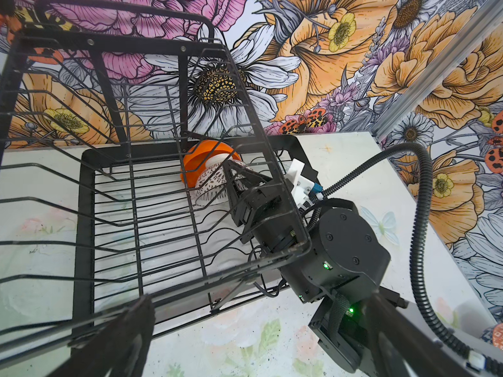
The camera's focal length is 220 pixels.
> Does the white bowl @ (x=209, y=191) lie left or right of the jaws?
left
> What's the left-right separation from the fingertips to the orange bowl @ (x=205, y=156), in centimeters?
8.8 left
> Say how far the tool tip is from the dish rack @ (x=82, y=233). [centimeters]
32.4
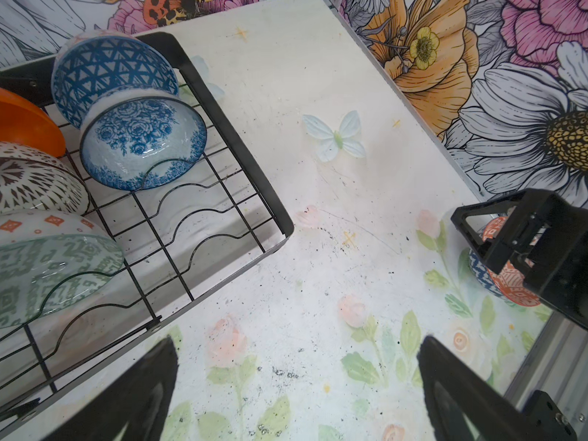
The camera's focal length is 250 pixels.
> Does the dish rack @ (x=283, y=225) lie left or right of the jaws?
left
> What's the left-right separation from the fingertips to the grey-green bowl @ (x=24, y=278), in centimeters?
25.8 left
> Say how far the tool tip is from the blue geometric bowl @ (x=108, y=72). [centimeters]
28.8
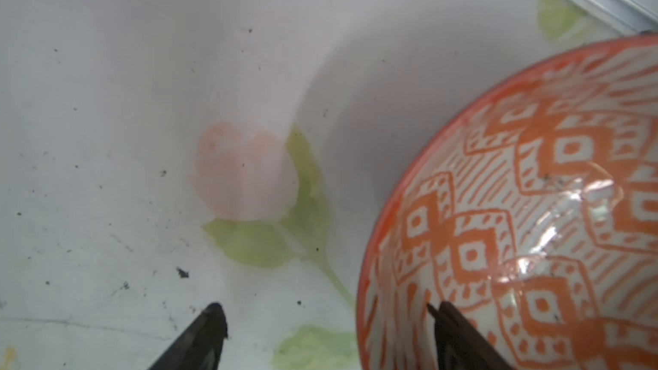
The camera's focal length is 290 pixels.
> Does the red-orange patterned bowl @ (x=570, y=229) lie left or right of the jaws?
right
